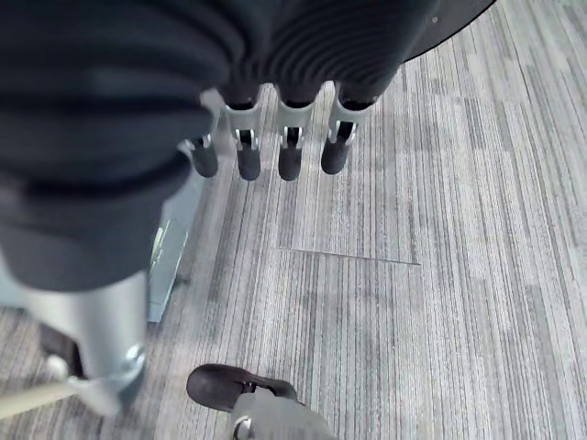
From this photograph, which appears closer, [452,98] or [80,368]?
[80,368]

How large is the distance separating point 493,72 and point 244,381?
942 millimetres

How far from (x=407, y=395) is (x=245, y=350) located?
0.283 metres

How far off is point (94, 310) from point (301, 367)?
47.9 cm

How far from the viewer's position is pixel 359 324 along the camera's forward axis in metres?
0.516

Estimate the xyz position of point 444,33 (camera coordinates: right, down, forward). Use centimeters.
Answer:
(22.2, -28.7, 40.5)

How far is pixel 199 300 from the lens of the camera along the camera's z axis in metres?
0.535

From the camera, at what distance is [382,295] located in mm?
533

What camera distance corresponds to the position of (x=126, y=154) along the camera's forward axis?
0.189ft

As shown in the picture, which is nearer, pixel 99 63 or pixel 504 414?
pixel 99 63

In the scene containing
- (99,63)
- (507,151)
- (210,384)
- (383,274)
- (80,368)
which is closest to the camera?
(99,63)

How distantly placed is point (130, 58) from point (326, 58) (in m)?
0.046

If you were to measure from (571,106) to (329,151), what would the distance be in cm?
92.4

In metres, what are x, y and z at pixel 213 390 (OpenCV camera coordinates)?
(-0.117, 0.244, 0.457)

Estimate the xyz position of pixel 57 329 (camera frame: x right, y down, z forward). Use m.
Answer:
(-0.057, 0.023, 0.071)

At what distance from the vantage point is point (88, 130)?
52mm

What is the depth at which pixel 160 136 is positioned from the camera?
0.060 meters

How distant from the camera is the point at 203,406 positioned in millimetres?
481

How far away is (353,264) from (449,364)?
232 mm

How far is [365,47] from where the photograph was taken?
0.070m

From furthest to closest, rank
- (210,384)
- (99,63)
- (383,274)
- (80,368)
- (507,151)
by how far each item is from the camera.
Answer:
(507,151), (383,274), (210,384), (80,368), (99,63)

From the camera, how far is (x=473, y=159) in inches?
25.33
